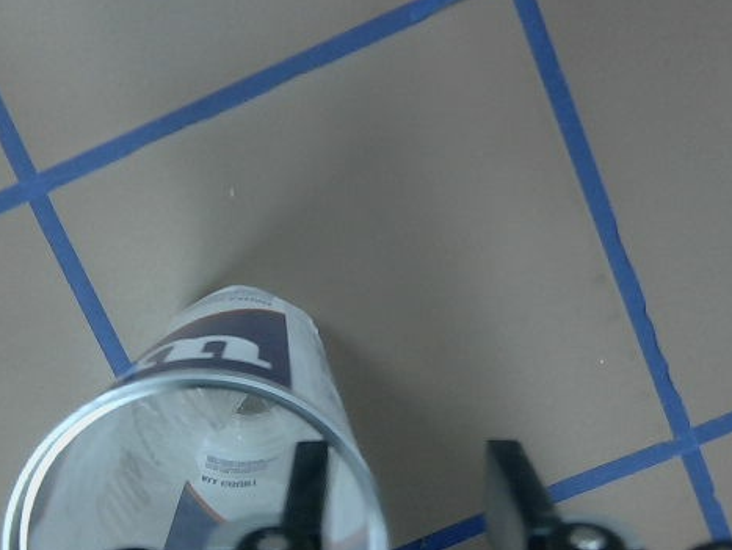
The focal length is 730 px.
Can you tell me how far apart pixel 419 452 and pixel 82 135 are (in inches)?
8.65

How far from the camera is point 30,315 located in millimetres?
350

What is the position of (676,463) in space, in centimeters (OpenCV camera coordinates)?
(15.2, 9.3, 35.8)

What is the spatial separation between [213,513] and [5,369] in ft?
0.598

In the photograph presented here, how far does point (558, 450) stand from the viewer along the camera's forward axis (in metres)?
0.357

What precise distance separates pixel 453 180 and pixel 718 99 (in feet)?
0.413

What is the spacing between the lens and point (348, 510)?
165 millimetres

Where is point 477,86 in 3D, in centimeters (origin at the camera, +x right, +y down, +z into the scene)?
(5.1, -8.6, 34.0)

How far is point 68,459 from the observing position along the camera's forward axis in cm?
18.2

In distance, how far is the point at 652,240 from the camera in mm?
347

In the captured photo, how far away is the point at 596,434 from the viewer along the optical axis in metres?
0.357

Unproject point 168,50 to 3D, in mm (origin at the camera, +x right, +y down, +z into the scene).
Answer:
(-90, -102, 338)

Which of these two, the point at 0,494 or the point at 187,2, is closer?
the point at 187,2

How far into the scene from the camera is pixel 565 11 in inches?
13.25

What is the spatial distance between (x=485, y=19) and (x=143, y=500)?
25.0 centimetres

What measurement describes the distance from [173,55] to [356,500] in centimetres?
24.3

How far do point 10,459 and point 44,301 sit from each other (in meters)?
0.082

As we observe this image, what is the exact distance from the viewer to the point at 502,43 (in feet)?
1.109

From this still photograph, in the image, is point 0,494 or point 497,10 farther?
point 0,494

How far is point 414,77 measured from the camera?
1.114ft
